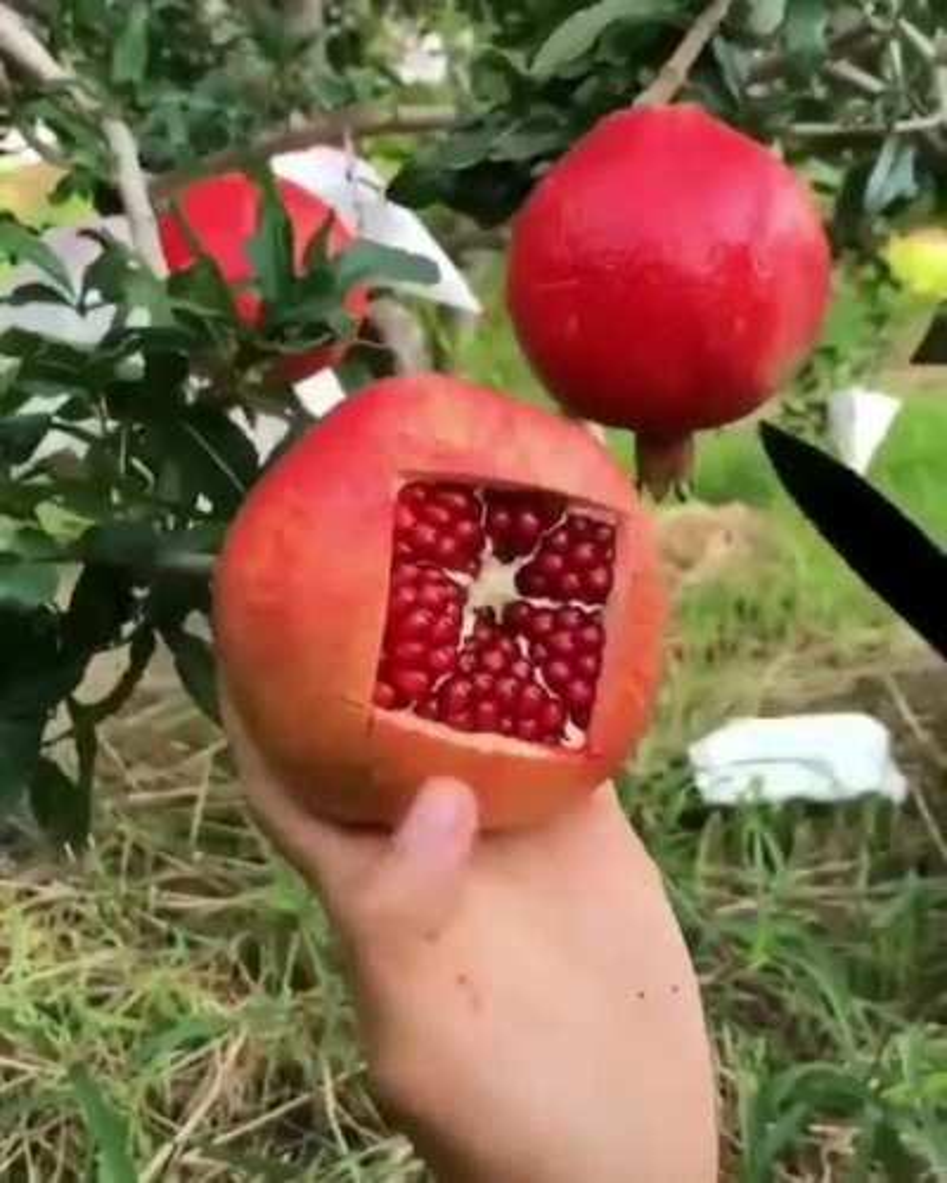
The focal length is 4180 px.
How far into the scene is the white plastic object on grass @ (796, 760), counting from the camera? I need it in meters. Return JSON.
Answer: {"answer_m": 3.10}
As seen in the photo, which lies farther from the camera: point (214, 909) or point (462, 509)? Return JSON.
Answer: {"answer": "point (214, 909)"}
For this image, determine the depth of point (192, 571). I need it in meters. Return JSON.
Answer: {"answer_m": 1.80}
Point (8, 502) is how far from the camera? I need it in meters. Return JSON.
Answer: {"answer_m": 1.79}
